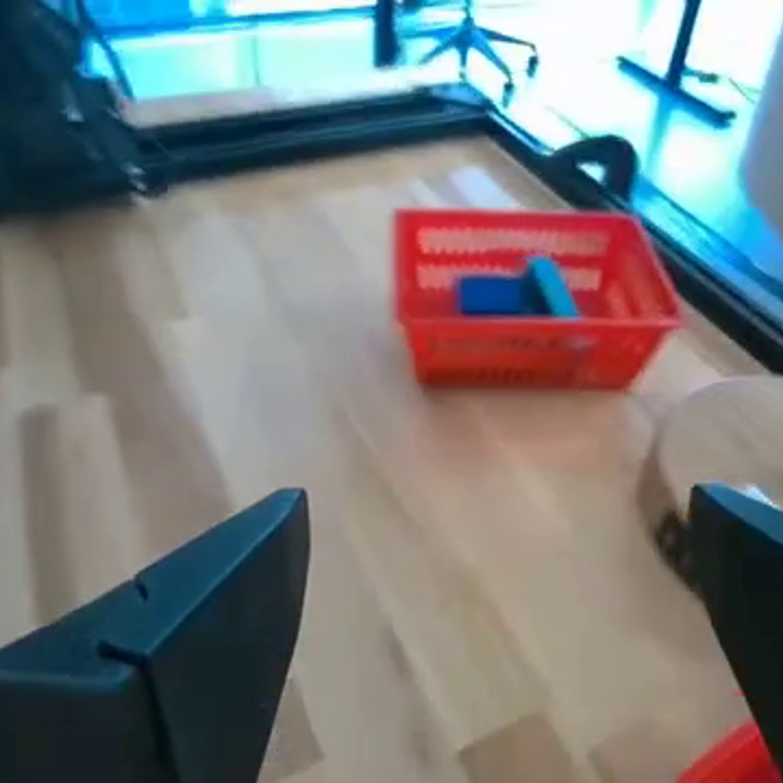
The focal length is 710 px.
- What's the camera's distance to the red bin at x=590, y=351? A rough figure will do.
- 38 centimeters
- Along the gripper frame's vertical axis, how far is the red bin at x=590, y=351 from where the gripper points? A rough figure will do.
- down: 6 centimeters
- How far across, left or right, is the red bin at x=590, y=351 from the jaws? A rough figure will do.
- right: 7 centimeters
